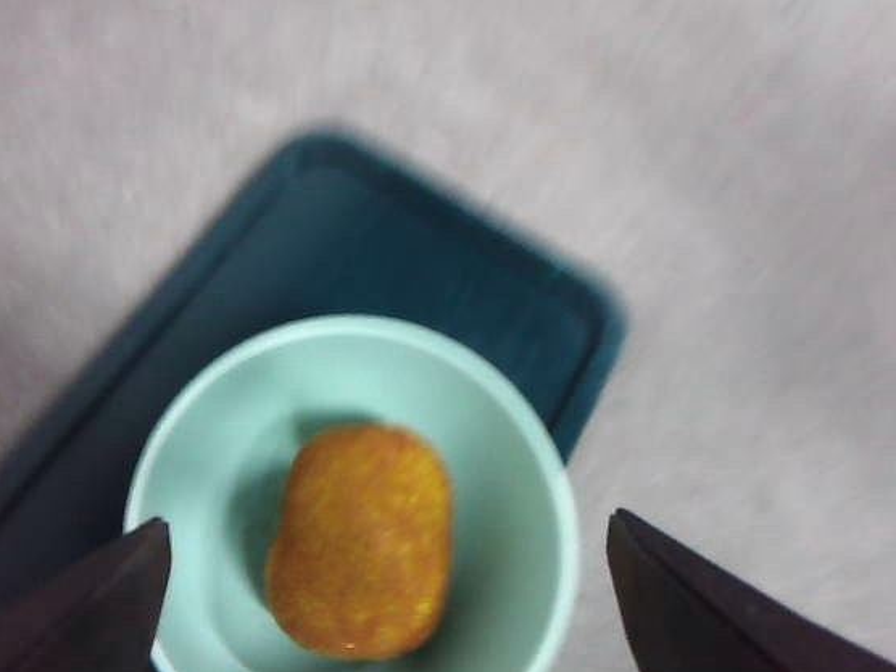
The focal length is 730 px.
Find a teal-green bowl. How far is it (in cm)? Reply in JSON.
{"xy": [508, 456], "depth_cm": 22.9}
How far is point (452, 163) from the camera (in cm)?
32.0
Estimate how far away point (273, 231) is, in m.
0.292
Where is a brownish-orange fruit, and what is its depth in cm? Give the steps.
Location: (356, 539)
Edges: (337, 656), (393, 426)
Apparent size = √((393 - 337)² + (656 - 426)²) = 237 px
Actual size ≈ 6.9 cm
Distance from the camera = focal length · actual size / apparent size = 730 · 6.9 / 237 = 21.3 cm
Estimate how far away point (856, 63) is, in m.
0.388
